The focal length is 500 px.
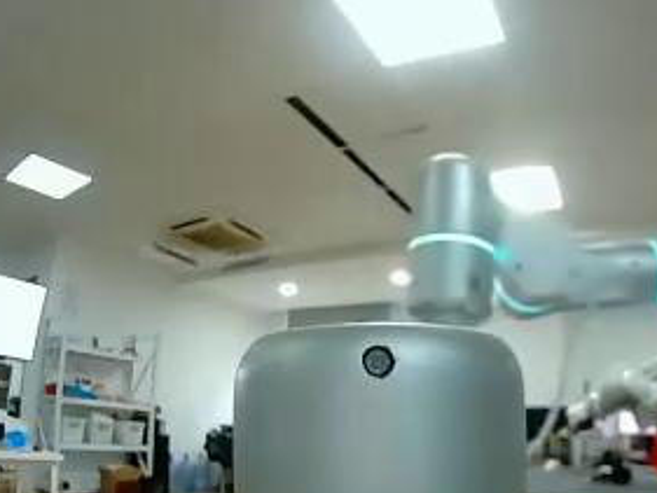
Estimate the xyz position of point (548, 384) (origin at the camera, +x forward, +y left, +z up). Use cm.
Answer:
(445.0, -218.8, -132.7)

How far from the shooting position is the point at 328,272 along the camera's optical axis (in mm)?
5061

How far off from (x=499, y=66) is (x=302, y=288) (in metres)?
3.70

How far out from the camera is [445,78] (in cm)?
245.2

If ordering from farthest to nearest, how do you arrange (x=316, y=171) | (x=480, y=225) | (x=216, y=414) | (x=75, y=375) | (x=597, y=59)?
(x=216, y=414) > (x=75, y=375) > (x=316, y=171) > (x=597, y=59) > (x=480, y=225)

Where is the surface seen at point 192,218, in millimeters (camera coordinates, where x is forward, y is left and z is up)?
(4256, 1187, 276)

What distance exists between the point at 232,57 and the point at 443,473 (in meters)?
2.61

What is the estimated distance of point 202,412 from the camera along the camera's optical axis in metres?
5.23

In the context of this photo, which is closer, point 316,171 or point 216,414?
point 316,171

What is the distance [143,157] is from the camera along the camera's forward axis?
332.1 centimetres

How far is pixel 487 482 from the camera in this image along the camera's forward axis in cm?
6.7

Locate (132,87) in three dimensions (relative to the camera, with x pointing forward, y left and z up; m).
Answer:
(2.612, 1.132, 0.954)

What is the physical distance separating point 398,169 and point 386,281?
6.703ft

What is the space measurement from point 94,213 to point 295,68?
102.20 inches

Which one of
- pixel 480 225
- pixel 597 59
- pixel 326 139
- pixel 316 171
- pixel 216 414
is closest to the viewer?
pixel 480 225

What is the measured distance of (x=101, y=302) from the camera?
478.5cm

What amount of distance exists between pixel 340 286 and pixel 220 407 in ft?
6.43

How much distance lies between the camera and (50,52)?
2.26 m

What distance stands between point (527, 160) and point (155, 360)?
13.375 ft

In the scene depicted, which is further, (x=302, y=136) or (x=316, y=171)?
(x=316, y=171)

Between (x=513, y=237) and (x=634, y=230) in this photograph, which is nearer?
(x=513, y=237)

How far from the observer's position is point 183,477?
4769 mm

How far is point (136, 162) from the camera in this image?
11.057 feet
